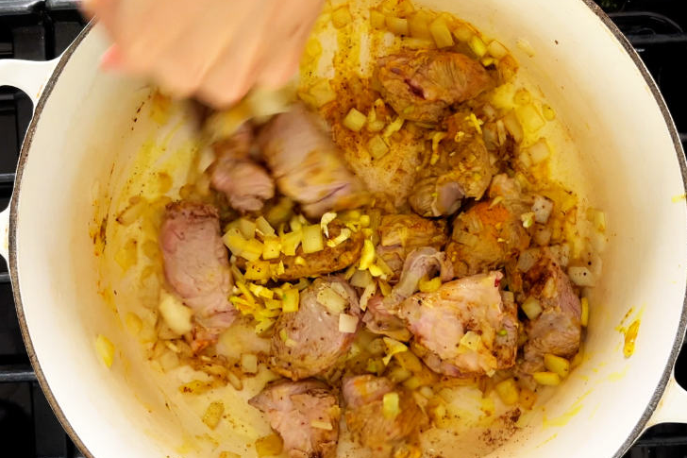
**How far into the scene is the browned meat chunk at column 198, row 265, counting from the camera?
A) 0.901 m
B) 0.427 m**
B) 0.427 m

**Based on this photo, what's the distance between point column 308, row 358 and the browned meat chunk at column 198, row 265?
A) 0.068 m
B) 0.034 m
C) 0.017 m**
A) 0.068 m

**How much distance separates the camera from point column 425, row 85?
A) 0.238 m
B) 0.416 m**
B) 0.416 m

